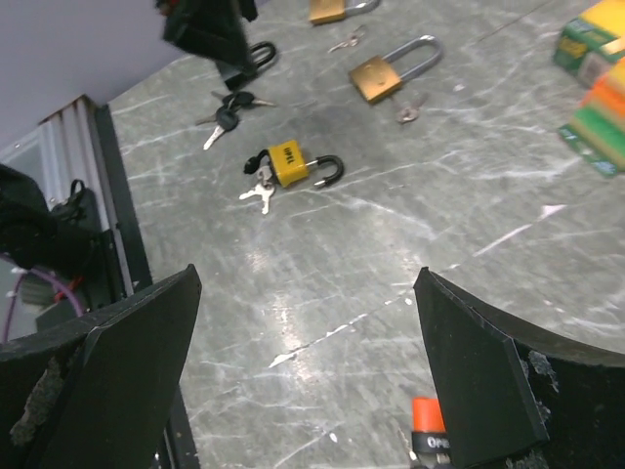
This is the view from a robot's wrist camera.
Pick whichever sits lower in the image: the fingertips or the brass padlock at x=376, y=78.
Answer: In the image, the fingertips appear lower than the brass padlock at x=376, y=78.
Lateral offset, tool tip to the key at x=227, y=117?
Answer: I'd say 4.9 inches left.
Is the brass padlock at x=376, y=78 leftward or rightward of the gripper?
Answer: Right, judging by the image.
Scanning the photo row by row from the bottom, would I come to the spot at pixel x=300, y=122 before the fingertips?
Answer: No.
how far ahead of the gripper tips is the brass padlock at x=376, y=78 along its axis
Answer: Around 14.2 inches to go.
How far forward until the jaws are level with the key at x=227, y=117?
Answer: Roughly 14.6 inches ahead of the tips.
